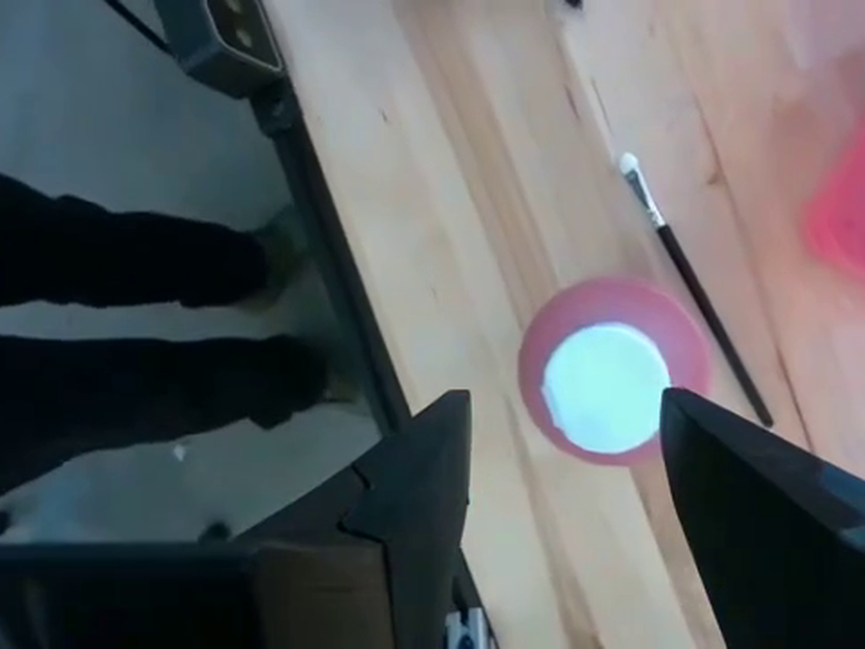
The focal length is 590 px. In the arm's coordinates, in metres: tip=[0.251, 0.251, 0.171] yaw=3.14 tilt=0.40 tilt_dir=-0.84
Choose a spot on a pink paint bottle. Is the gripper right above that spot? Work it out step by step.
Pink paint bottle: pixel (608, 374)
Going straight down, the gripper lands at: (593, 400)
Offset right in the image ≈ 0.003 m
Offset up in the image ≈ 0.005 m
Image right, in the arm's axes = (cos(yaw), sin(yaw)) = (cos(3.14), sin(3.14)) = (-1.000, 0.002)
Image up, in the arm's axes = (-sin(yaw), cos(yaw)) = (-0.002, -1.000)
Move = offset right * image right + offset up * image up = 0.003 * (-1.000, 0.002) + 0.005 * (-0.002, -1.000) = (-0.003, -0.005) m
Target = tip + move = (0.251, 0.251) + (-0.003, -0.005) = (0.248, 0.246) m
Length of the move = sqrt((-0.003)^2 + (-0.005)^2) = 0.006 m
Lined up (within 0.02 m)? 0.006 < 0.02, so yes
